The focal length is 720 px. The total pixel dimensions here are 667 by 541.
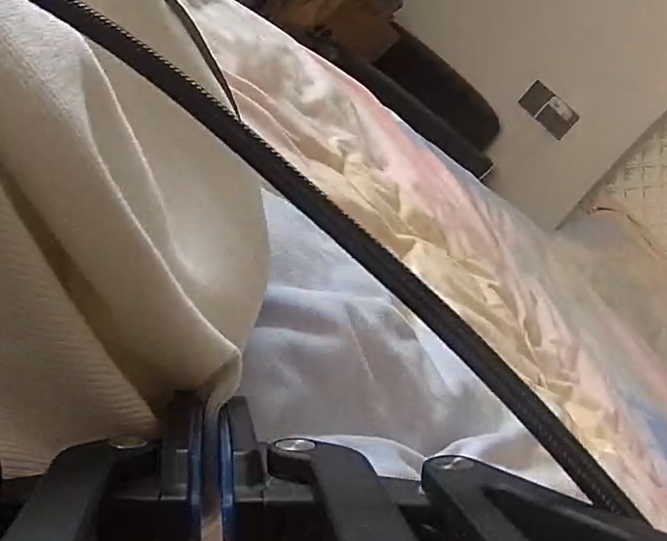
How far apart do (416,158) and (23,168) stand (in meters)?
0.566

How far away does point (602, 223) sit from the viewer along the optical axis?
4.942ft

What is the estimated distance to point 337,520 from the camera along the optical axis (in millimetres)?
84

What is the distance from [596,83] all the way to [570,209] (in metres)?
0.360

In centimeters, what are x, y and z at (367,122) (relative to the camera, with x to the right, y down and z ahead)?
(3.1, -12.5, 60.7)

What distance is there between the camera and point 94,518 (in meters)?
0.081

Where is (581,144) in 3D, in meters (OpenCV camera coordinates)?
(0.672, -0.326, 1.838)

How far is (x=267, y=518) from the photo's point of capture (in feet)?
0.329

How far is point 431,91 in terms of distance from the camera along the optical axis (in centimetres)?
203.5

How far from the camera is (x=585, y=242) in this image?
4.498 ft

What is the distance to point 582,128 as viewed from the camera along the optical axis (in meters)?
1.844

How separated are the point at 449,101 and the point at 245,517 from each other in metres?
2.014

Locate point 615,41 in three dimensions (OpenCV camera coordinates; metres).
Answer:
(0.801, -0.617, 1.830)

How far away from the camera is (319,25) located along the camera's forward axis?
70.28 inches

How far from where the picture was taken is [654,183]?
5.280 feet
